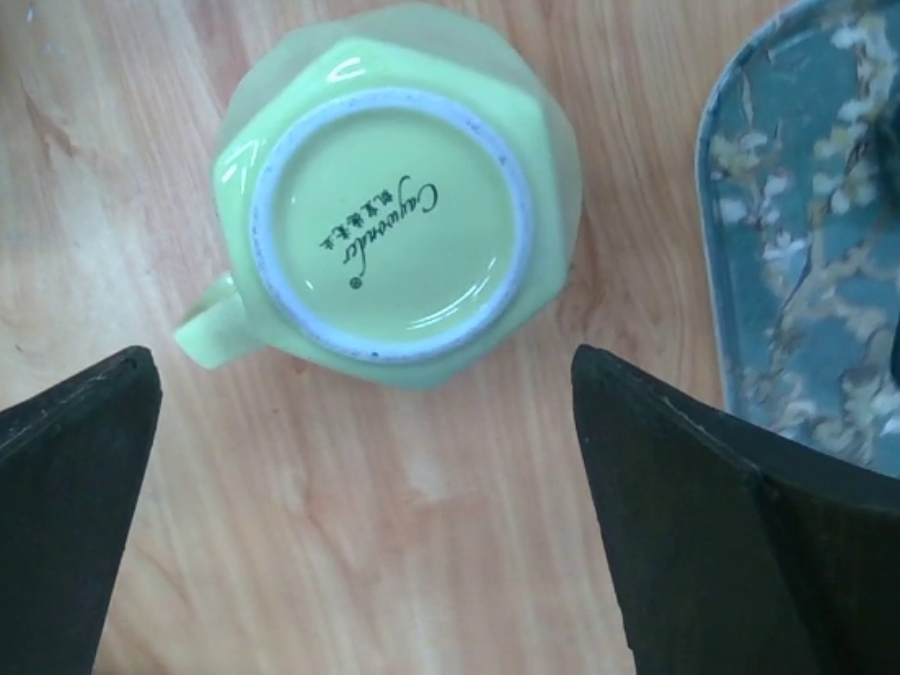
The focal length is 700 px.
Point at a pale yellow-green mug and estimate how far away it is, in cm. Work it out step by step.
Location: (400, 160)
Endpoints: (216, 163), (573, 243)
Span in the image = √((573 - 216)² + (243 - 163)²) = 366 px
Real span ≈ 6.2 cm
Distance from the camera = focal length · real span / span in the image = 700 · 6.2 / 366 = 11.9 cm
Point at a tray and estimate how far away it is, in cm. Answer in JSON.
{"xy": [807, 238], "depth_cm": 22.0}
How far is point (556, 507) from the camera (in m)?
0.260
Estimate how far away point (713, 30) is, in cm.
20.7
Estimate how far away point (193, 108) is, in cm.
22.1
